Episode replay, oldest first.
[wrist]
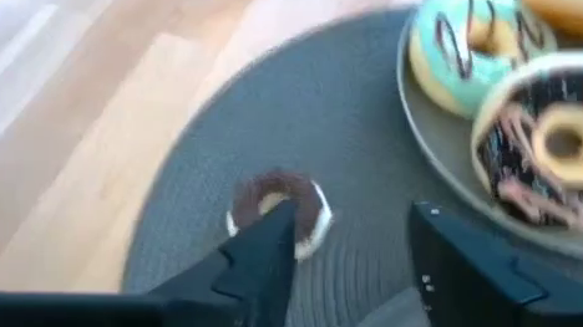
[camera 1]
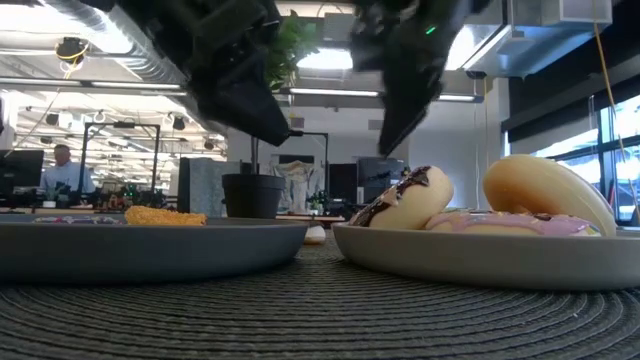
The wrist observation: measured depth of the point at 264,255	7.6 cm
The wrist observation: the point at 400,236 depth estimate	20.5 cm
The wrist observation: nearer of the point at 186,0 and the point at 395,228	the point at 395,228
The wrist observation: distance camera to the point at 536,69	17.8 cm
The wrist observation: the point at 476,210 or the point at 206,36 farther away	the point at 206,36
